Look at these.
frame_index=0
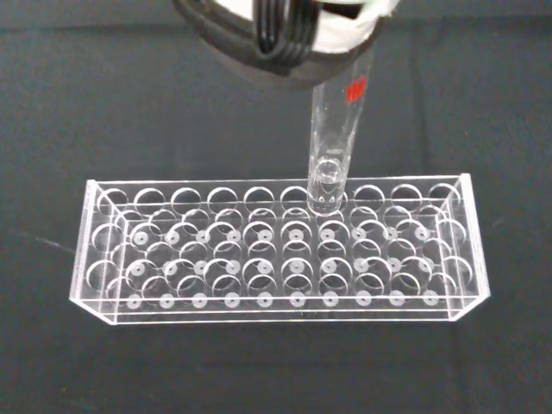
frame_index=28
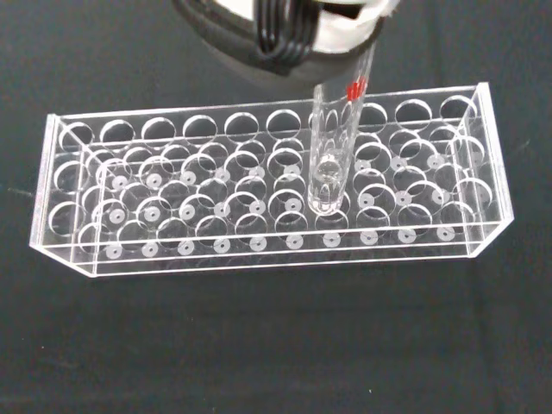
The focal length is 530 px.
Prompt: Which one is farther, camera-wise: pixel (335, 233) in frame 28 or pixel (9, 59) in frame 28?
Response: pixel (9, 59) in frame 28

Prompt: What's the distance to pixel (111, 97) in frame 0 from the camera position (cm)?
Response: 45.8

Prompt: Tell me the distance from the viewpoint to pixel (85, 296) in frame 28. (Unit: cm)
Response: 34.2

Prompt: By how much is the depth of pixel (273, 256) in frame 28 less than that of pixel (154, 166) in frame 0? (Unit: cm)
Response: 9.0

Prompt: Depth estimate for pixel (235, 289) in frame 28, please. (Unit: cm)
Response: 33.4

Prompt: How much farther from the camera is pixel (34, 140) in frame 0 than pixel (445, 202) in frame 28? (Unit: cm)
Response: 10.4

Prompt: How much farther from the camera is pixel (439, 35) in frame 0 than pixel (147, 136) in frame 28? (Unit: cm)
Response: 9.9

